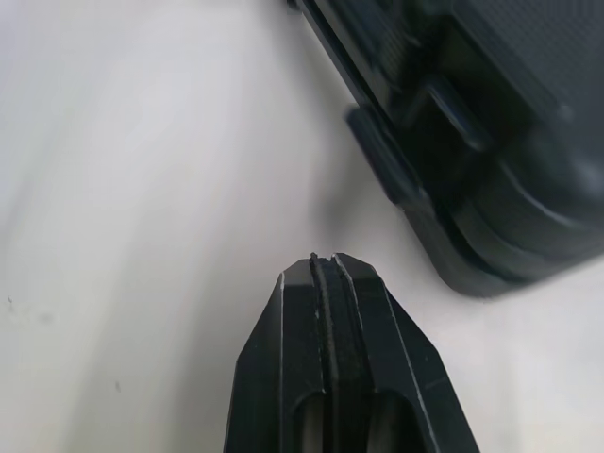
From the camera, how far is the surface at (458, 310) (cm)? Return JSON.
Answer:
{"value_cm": 9.6}
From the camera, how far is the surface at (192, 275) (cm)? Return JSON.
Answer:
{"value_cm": 11.0}
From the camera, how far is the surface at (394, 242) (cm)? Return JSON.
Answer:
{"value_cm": 10.7}
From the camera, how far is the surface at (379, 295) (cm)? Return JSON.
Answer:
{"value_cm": 7.0}
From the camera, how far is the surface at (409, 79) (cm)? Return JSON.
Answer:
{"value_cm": 8.1}
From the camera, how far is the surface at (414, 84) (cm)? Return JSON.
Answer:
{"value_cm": 8.1}
